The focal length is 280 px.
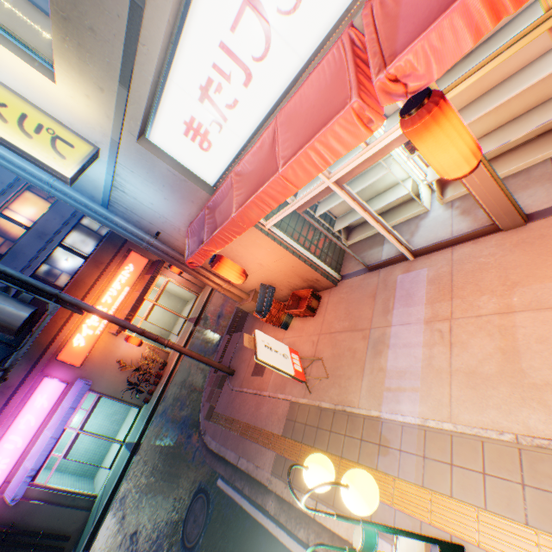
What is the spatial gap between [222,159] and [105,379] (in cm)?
1533

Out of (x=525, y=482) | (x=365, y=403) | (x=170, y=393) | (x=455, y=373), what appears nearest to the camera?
(x=525, y=482)

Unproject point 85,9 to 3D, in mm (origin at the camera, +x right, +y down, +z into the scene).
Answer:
(-2375, -3323, 3447)

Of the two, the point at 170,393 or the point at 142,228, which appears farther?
the point at 170,393

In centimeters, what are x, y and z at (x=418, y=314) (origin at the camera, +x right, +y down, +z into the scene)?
(250, 67, 483)

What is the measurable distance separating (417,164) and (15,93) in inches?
303

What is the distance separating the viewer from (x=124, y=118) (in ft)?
15.5

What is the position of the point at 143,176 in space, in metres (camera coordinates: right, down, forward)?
(-2.80, -2.11, 5.84)

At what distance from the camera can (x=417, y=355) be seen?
4449 mm

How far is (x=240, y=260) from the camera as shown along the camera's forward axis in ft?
24.9

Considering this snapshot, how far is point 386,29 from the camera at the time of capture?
2.35 metres

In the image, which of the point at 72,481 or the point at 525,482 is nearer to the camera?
the point at 525,482

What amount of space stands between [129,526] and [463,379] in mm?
12419

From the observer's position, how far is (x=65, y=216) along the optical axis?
1580 cm

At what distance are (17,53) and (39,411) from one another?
1530cm

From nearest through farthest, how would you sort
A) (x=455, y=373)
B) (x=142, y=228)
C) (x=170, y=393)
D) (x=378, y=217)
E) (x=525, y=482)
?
(x=525, y=482) → (x=455, y=373) → (x=378, y=217) → (x=142, y=228) → (x=170, y=393)

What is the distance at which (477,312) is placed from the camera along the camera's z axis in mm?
4070

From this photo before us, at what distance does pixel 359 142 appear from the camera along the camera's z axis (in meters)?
2.77

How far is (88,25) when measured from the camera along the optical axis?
3596 mm

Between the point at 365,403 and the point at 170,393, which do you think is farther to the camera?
the point at 170,393

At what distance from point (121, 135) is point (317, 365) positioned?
6.04 metres

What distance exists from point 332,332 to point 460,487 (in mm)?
3471

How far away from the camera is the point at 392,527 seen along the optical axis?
246 centimetres
